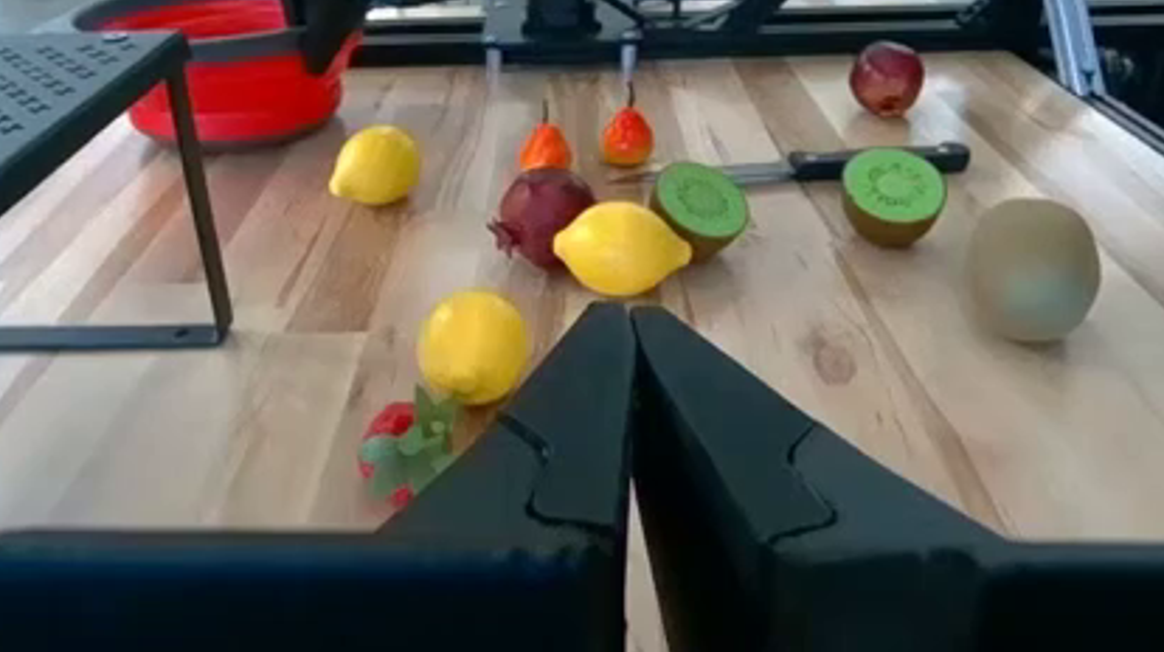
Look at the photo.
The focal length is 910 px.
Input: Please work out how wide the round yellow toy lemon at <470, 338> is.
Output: 4.1 centimeters
